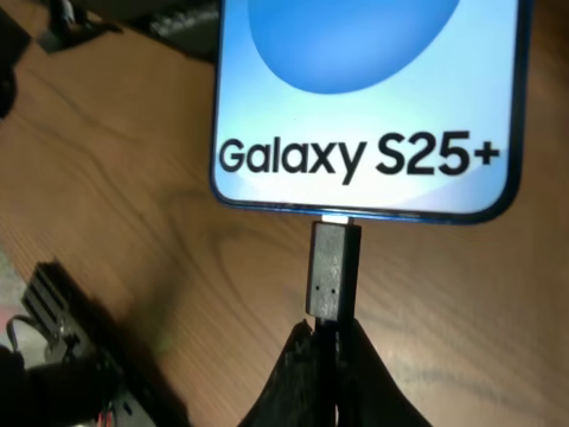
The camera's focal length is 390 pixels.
Measure the point at (388, 323) to the point at (312, 167), straight line. Report lengths in cm. -> 22.8 cm
Measure the point at (12, 135) to the point at (439, 229), straight line. Report lengths in cm. -> 69.6 cm
Measure the point at (257, 201) to the point at (503, 163), straight line. Report lengths in cm. -> 5.3 cm
In terms of distance from the camera, does the point at (439, 229) exceed the point at (2, 323)? Reply YES or NO. -> NO
Which is further off, the point at (12, 135) or the point at (388, 323)? -> the point at (12, 135)
Estimate how far from the lens the point at (312, 167) is. Report lengths in cm. -> 8.5 cm
